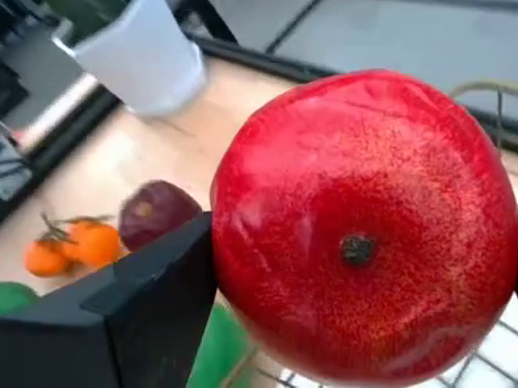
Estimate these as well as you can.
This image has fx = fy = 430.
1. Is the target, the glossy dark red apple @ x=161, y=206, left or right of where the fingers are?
Left
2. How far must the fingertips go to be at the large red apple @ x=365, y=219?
2.9cm
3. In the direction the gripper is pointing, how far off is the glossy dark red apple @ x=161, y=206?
21.8cm
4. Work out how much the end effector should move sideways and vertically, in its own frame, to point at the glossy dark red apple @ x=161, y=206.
Left by 14.1cm and down by 10.8cm
